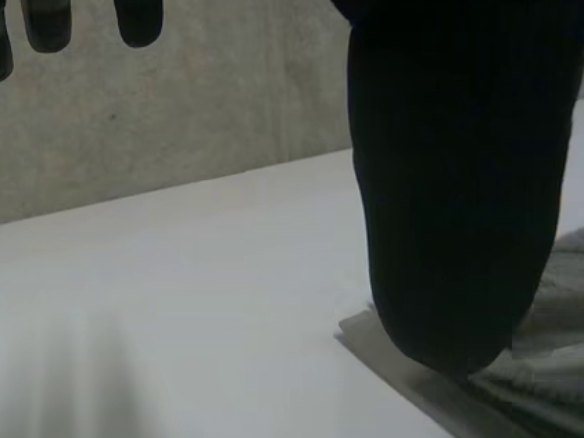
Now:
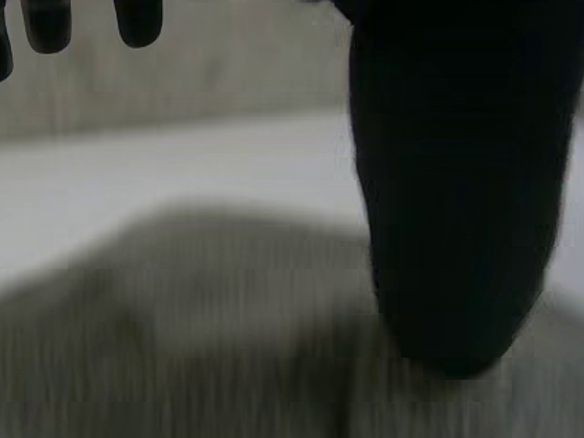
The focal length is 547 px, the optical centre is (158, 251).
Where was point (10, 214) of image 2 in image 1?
[276, 230]
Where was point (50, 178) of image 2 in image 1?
[297, 194]
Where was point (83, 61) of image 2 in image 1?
[308, 80]
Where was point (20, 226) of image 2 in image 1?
[293, 241]
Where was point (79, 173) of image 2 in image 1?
[324, 188]
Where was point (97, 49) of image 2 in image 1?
[321, 66]
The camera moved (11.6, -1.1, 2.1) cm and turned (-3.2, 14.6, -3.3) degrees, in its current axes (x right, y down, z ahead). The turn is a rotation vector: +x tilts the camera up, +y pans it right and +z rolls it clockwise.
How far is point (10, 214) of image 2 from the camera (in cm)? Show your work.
Match in image 1: (276, 230)
Lens distortion: small
With the camera's turn undone = (276, 230) rotated by (3.2, -14.6, 3.3) degrees = (137, 203)
Shift in x = 137 - 10 = 127 px
Pixels from centre = 137 - 158 = -21 px
Depth = (focal length × move right - pixels from centre × move ahead) / shift = (547 × 11.6 - (-21) × 2.1) / 127 = (6345.2 - (-44.1)) / 127 = 6389.3 / 127 = 50.3 cm
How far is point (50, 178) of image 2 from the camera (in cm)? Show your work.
Match in image 1: (297, 194)
Lens distortion: small
With the camera's turn undone = (297, 194) rotated by (3.2, -14.6, 3.3) degrees = (159, 169)
Shift in x = 159 - 50 = 109 px
Pixels from centre = 159 - 158 = 1 px
Depth = (focal length × move right - pixels from centre × move ahead) / shift = (547 × 11.6 - 1 × 2.1) / 109 = (6345.2 - 2.1) / 109 = 6343.1 / 109 = 58.2 cm
